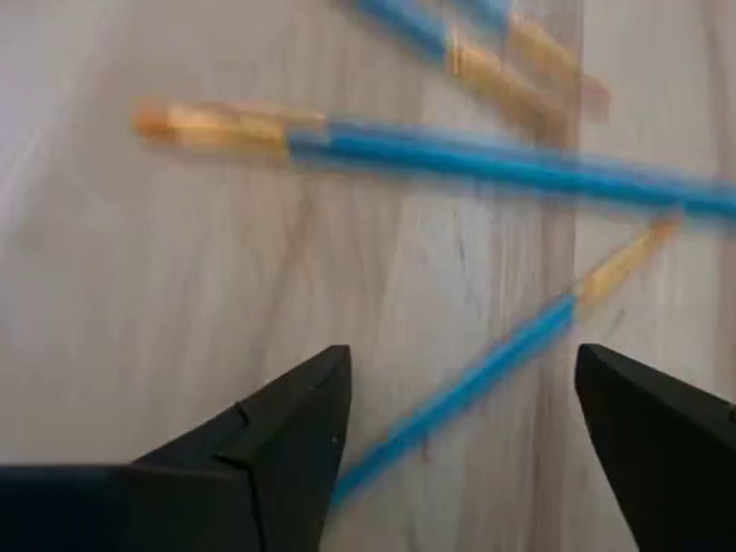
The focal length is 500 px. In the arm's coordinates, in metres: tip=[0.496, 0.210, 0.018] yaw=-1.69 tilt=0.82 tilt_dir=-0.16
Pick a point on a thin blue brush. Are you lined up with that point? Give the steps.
Thin blue brush: pixel (459, 397)
Going straight down, the gripper lands at: (458, 371)
Error right in the image ≈ 0.001 m
Error up in the image ≈ -0.006 m
Image right, in the arm's axes = (cos(yaw), sin(yaw)) = (cos(-1.69), sin(-1.69)) = (-0.119, -0.993)
Image up, in the arm's axes = (-sin(yaw), cos(yaw)) = (0.993, -0.119)
Move = error right * image right + error up * image up = 0.001 * (-0.119, -0.993) + (-0.006) * (0.993, -0.119) = (-0.006, 0.000) m
Target = tip + move = (0.496, 0.210) + (-0.006, 0.000) = (0.490, 0.210) m
Distance to move = sqrt((-0.006)^2 + 0.000^2) = 0.006 m
Lined up (within 0.02 m)? 0.006 < 0.02, so yes
